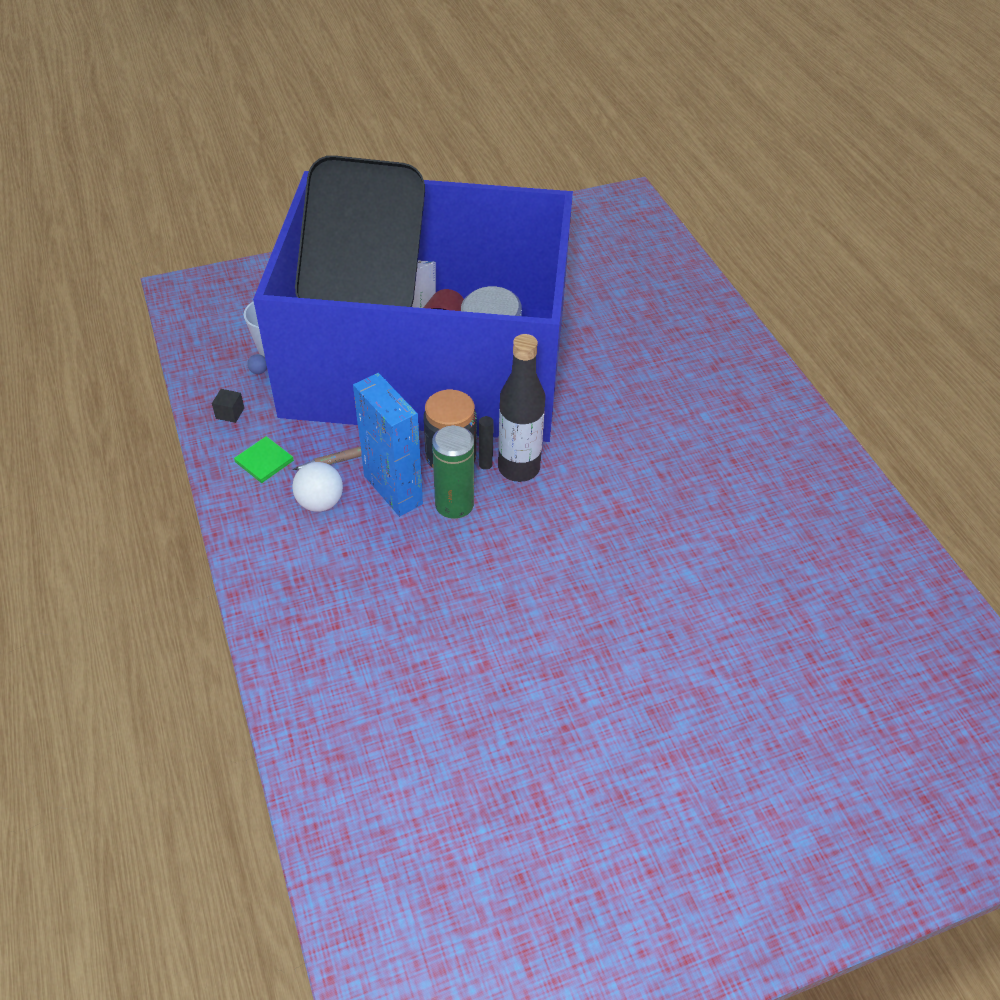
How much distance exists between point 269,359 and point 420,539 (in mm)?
329

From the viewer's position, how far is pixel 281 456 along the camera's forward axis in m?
1.465

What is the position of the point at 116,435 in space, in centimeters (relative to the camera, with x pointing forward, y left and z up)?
(233.9, 86.1, 14.5)

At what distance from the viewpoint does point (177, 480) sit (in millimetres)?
2258

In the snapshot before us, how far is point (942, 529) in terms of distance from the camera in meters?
2.212

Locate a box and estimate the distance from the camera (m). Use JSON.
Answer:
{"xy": [389, 443], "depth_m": 1.308}

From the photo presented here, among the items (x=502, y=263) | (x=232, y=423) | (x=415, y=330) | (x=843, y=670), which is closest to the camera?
(x=843, y=670)

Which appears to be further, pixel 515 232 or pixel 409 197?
pixel 515 232

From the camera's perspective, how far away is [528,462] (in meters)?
1.427

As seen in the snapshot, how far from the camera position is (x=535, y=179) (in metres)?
3.022

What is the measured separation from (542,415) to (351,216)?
1.276ft

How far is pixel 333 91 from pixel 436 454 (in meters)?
2.394

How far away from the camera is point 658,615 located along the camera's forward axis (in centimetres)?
131.6

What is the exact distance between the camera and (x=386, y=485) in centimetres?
139.3

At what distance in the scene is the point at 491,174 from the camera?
119.46 inches

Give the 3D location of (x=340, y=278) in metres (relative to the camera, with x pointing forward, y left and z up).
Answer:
(1.438, 0.220, 0.306)

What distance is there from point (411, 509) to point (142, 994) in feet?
2.870

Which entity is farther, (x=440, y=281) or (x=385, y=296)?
(x=440, y=281)

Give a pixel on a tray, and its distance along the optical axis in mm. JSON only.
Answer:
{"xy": [360, 231], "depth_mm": 1441}
